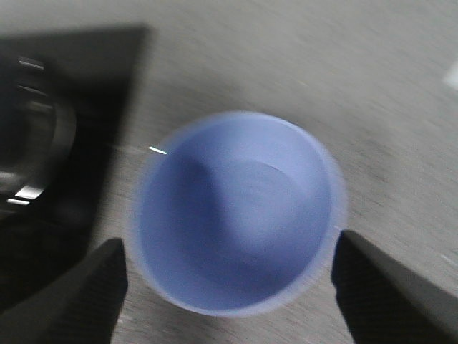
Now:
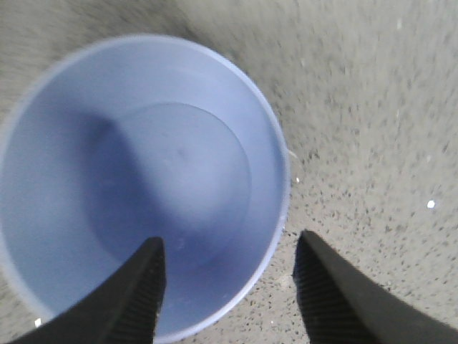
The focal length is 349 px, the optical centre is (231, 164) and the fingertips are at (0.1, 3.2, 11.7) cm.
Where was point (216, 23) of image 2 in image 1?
[287, 111]
